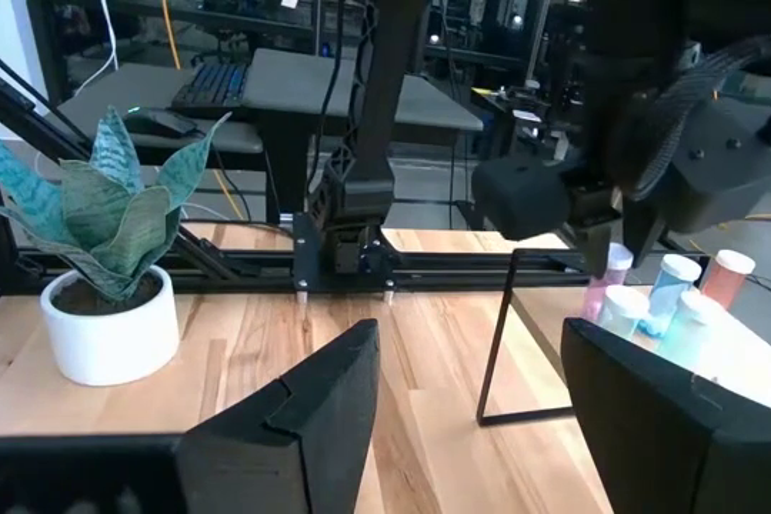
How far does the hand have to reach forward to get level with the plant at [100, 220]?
9.2 inches.
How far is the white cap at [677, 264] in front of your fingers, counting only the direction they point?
9.0 inches.
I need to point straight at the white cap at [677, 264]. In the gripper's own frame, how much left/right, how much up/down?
Right: 6.8 inches, down: 2.8 inches.
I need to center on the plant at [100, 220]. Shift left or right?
Left.
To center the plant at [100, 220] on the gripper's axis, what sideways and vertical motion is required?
Left: 10.2 inches, down: 1.5 inches.
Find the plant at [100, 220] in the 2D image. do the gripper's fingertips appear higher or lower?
Lower.
